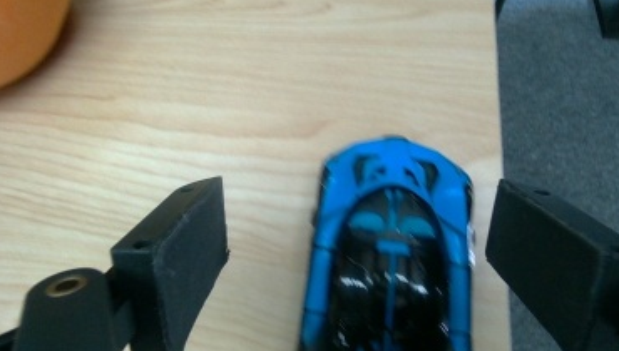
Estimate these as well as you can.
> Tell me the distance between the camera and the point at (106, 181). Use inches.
7.8 inches.
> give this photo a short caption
toy car between gripper fingers
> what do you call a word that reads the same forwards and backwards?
a palindrome
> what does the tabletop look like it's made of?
it looks like light wood or a wood-grain laminate.
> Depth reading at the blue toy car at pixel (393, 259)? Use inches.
5.3 inches.
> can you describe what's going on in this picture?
a blue and black toy car sits on a light wooden surface, with a dark gripper finger on either side of it. part of a rounded orange object shows in the top left corner. on the right, past the edge of the surface, there's a grey floor that looks like carpet.
